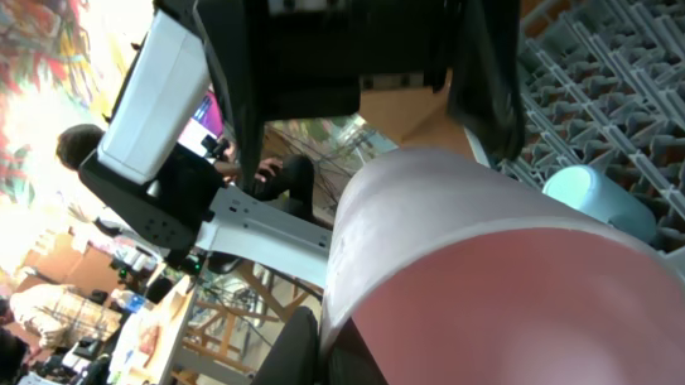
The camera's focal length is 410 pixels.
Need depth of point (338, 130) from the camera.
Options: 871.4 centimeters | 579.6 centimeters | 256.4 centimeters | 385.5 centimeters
256.4 centimeters
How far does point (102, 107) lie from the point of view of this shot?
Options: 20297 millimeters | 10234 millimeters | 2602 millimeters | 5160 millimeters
2602 millimeters
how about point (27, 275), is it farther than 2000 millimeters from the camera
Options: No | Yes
Yes
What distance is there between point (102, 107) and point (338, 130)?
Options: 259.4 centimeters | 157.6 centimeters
157.6 centimeters
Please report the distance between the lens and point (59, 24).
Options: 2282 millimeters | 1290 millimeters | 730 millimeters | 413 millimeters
2282 millimeters
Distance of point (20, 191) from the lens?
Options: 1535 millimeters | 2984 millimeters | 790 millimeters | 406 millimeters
2984 millimeters
